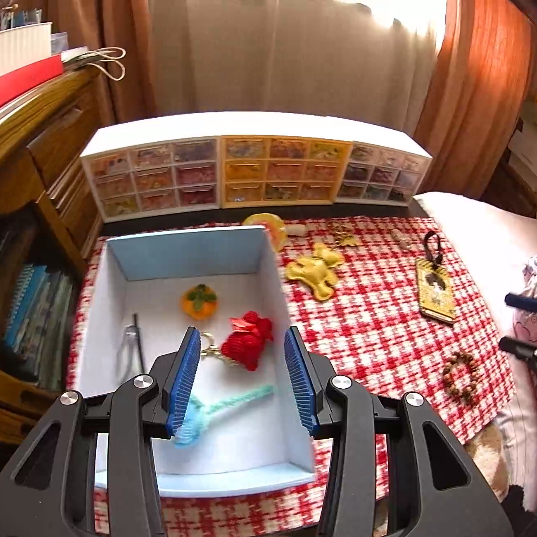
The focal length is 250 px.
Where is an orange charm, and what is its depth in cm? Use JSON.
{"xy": [200, 302], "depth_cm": 24.1}
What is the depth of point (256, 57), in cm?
66.3
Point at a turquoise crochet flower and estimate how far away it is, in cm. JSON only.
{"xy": [214, 409], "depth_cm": 18.3}
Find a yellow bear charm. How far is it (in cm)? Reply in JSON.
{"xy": [317, 269], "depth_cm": 27.8}
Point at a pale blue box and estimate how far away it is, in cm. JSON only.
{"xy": [183, 252], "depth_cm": 24.9}
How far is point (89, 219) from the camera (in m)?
0.536
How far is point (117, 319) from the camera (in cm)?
23.1
